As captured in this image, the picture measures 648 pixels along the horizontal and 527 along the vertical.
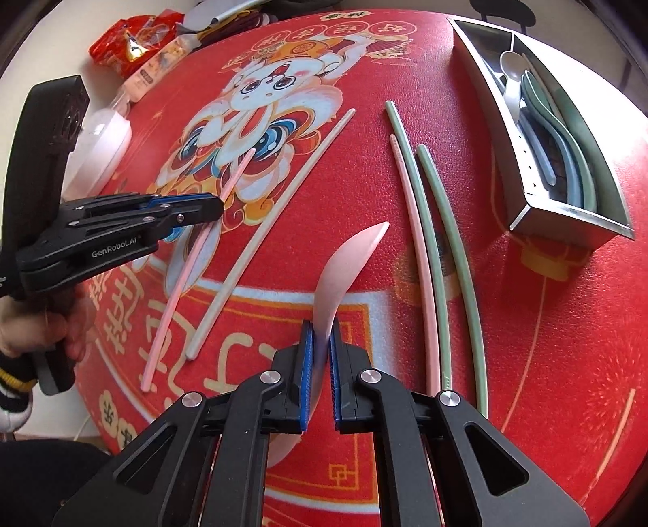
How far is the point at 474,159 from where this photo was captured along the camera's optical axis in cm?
13.4

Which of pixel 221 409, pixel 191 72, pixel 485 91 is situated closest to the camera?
pixel 221 409

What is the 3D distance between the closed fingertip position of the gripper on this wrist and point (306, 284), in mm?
33

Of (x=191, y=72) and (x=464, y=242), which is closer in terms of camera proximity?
(x=464, y=242)

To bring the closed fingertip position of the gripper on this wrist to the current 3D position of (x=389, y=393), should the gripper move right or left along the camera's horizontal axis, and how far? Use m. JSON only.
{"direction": "right", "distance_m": 0.020}

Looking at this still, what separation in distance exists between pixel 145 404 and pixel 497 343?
0.261 m

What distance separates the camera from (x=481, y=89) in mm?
129

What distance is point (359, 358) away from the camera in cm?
8.8

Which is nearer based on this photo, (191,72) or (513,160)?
(513,160)

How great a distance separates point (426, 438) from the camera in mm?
61

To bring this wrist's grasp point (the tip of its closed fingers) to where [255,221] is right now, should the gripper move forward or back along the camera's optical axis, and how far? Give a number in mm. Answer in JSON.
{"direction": "forward", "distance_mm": 40}

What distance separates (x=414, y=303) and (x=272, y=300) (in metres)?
0.081

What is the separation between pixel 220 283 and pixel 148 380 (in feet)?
0.370

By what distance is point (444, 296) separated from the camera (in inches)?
4.50

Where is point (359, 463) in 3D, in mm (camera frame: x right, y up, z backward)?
(22, -104, -104)

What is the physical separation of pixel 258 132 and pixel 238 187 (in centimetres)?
6.4

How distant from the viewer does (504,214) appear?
11.9 cm

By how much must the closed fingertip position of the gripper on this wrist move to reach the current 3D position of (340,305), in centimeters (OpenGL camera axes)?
(1.0, 1.7, -0.5)

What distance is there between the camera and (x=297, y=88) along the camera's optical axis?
21.2cm

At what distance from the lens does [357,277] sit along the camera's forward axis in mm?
136

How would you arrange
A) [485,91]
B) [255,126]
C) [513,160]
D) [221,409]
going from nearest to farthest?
[221,409] → [513,160] → [485,91] → [255,126]

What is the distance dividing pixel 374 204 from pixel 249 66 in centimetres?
32.7

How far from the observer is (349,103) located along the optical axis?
7.14 inches

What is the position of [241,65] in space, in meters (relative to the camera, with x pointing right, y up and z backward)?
(-0.123, 0.324, -0.285)

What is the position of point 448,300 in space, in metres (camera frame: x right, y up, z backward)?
(0.067, -0.016, -0.117)

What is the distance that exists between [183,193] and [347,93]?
182 millimetres
